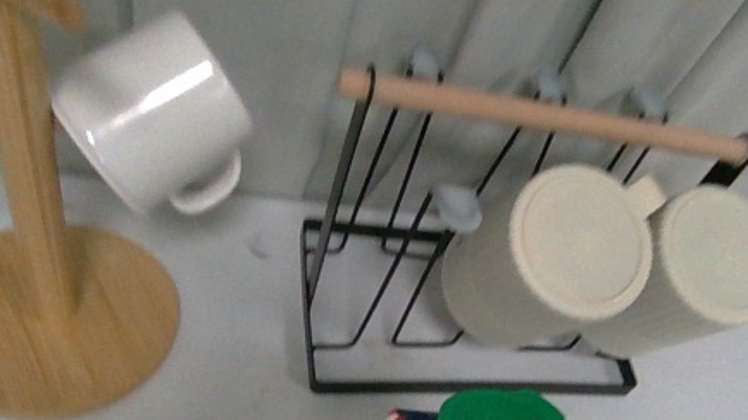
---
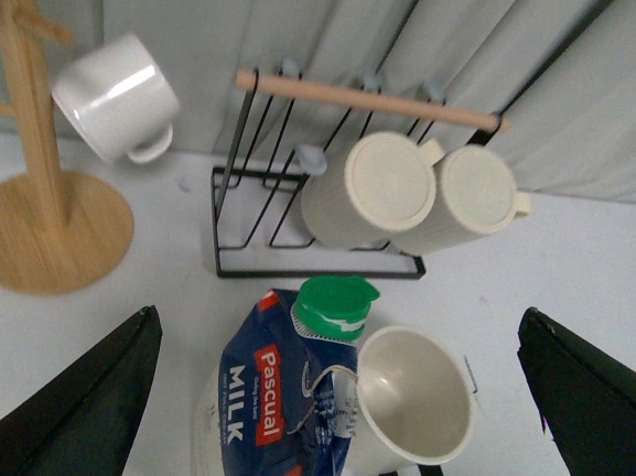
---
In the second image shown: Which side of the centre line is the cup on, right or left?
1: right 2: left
2: left
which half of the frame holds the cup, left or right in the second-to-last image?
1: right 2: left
2: left
